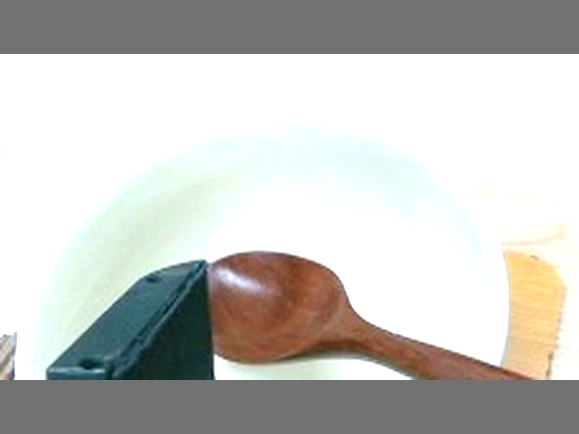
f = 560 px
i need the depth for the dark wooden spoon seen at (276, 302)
~16.1 cm

